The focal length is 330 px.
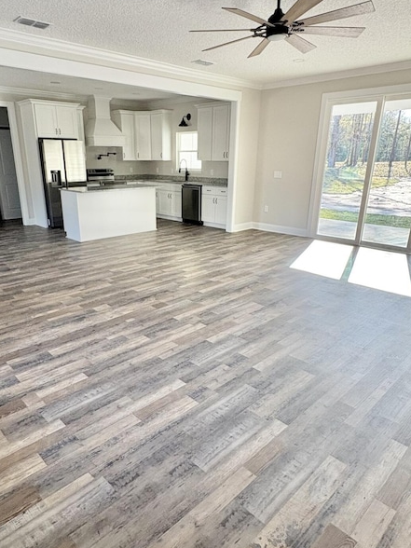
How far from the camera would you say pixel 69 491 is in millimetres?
1626

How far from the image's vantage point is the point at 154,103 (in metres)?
7.89

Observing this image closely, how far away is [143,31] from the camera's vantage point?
3361 mm

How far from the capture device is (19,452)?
1.80 meters

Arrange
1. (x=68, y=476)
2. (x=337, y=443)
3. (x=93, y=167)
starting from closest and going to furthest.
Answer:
(x=68, y=476) < (x=337, y=443) < (x=93, y=167)

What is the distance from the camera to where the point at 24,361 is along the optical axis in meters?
2.53

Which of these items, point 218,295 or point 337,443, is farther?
point 218,295

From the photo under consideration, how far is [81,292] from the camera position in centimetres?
378

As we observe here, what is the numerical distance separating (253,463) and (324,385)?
85 centimetres

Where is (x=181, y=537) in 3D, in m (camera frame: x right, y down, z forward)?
(-0.11, 1.06, 1.48)

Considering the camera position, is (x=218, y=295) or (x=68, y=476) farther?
(x=218, y=295)

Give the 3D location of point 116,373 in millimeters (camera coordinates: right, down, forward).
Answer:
(-662, 703, 2447)

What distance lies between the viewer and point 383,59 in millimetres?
4685

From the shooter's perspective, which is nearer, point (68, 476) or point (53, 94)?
point (68, 476)

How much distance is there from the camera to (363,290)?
4094 mm

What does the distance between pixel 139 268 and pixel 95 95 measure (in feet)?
15.0

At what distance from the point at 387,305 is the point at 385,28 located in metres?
2.97

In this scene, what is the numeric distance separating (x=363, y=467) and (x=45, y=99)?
7.70 meters

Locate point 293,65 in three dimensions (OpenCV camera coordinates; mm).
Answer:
(1328, -3212, 4883)

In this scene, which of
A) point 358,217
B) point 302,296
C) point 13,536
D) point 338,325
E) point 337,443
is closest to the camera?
point 13,536

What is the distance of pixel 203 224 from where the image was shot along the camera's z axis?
7.42 metres

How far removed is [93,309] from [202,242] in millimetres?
2992

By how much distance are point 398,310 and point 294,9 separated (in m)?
2.93
